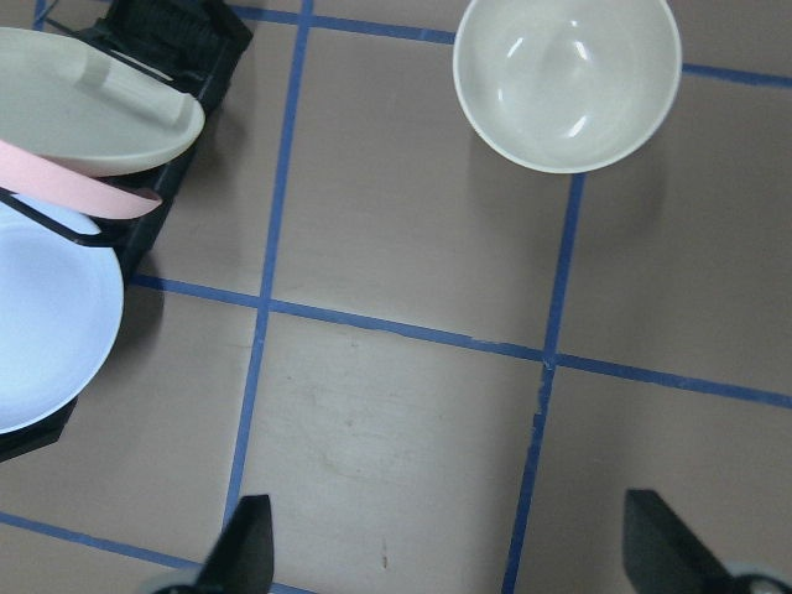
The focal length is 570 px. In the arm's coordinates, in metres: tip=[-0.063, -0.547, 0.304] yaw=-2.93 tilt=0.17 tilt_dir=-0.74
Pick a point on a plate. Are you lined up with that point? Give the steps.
Plate: at (62, 287)
Going straight down, the gripper lands at: (455, 376)
Offset right in the picture ~ -0.331 m
Offset up in the picture ~ 0.081 m
Picture right, in the arm's axes = (cos(yaw), sin(yaw)) = (cos(-2.93), sin(-2.93)) = (-0.978, -0.210)
Picture up, in the arm's axes = (-sin(yaw), cos(yaw)) = (0.210, -0.978)
Move = offset right * picture right + offset up * picture up = -0.331 * (-0.978, -0.210) + 0.081 * (0.210, -0.978) = (0.341, -0.010) m
Target = tip + move = (-0.063, -0.547) + (0.341, -0.010) = (0.278, -0.557) m
Length of the move = sqrt(0.341**2 + (-0.010)**2) = 0.341 m
Lined up (within 0.02 m)? 0.341 >= 0.02, so no
